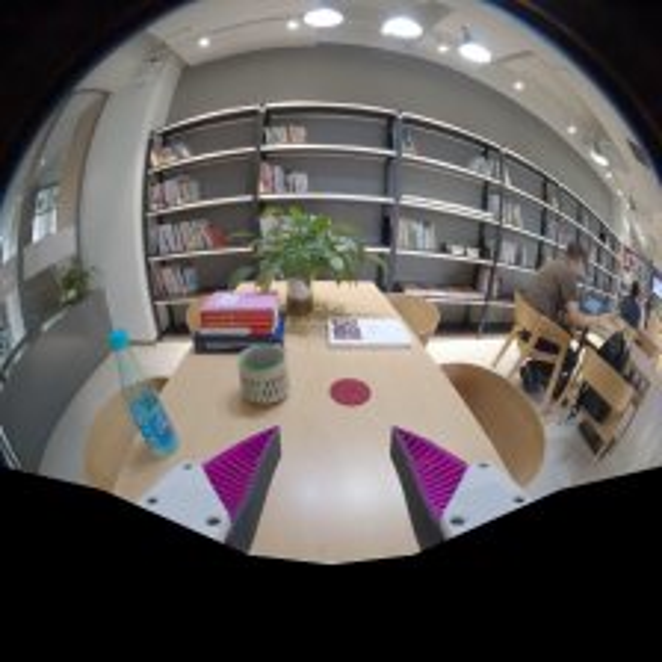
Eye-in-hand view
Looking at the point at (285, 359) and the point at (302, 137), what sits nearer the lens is the point at (285, 359).
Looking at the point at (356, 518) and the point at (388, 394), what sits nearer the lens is the point at (356, 518).
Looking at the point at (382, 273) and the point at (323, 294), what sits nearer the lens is the point at (323, 294).
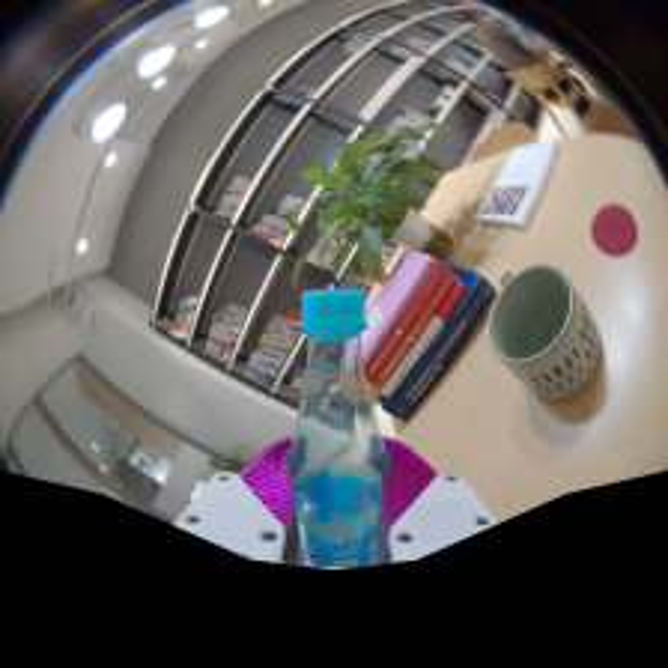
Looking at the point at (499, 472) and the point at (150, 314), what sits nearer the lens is the point at (499, 472).
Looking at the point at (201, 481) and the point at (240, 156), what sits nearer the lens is the point at (240, 156).
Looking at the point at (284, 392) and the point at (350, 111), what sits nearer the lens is the point at (350, 111).
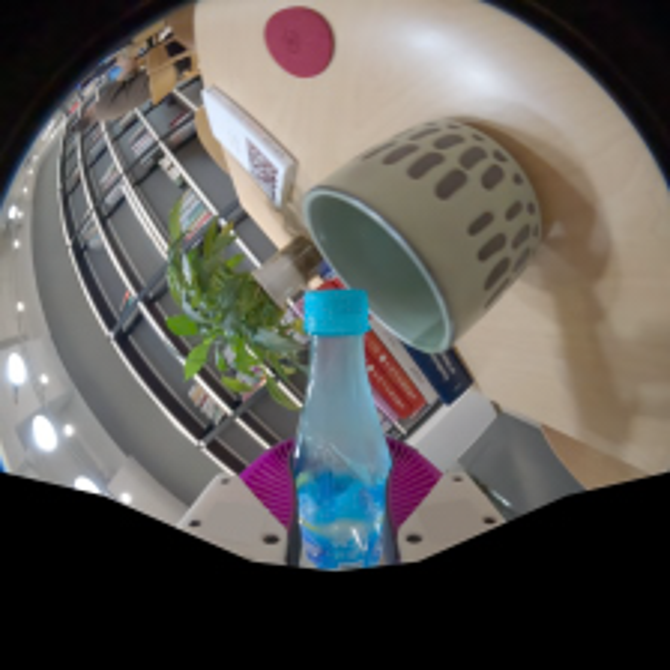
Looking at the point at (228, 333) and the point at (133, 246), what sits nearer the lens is the point at (228, 333).
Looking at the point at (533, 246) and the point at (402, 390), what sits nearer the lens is the point at (533, 246).
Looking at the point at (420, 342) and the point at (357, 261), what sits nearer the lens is the point at (420, 342).
